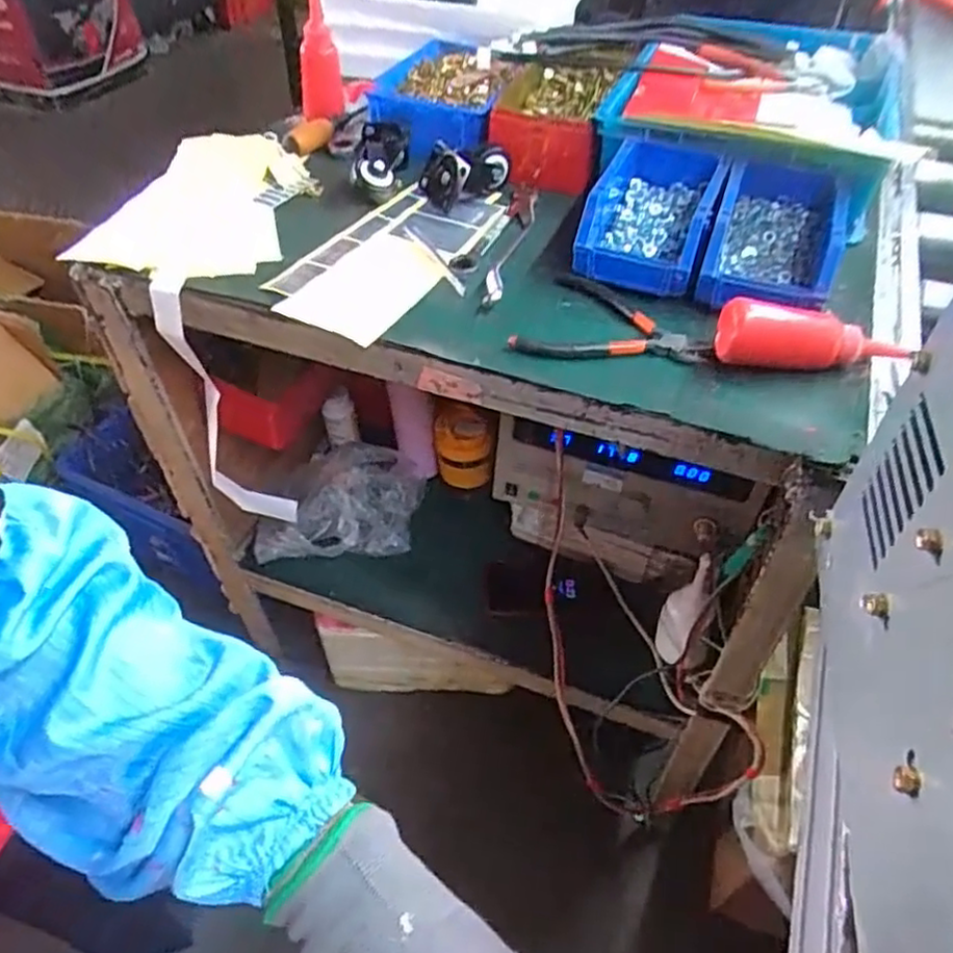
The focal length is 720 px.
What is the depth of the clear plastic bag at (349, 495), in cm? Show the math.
Endpoints: (262, 520), (416, 510)
Actual span ≈ 20.7 cm
Span in pixels = √((416 − 262)² + (520 − 510)²) = 154 px
Distance from the camera = focal length × actual span ÷ span in pixels = 720 × 20.7 ÷ 154 = 96.8 cm
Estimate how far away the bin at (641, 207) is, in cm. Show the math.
Endpoints: (671, 143), (624, 289)
Actual span ≈ 13.7 cm
Span in pixels = √((671 − 624)² + (289 − 143)²) = 153 px
Distance from the camera = focal length × actual span ÷ span in pixels = 720 × 13.7 ÷ 153 = 64.5 cm
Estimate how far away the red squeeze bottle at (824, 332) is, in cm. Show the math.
Endpoints: (715, 327), (918, 362)
Actual span ≈ 15.6 cm
Span in pixels = √((918 − 715)² + (362 − 327)²) = 206 px
Distance from the camera = focal length × actual span ÷ span in pixels = 720 × 15.6 ÷ 206 = 54.5 cm
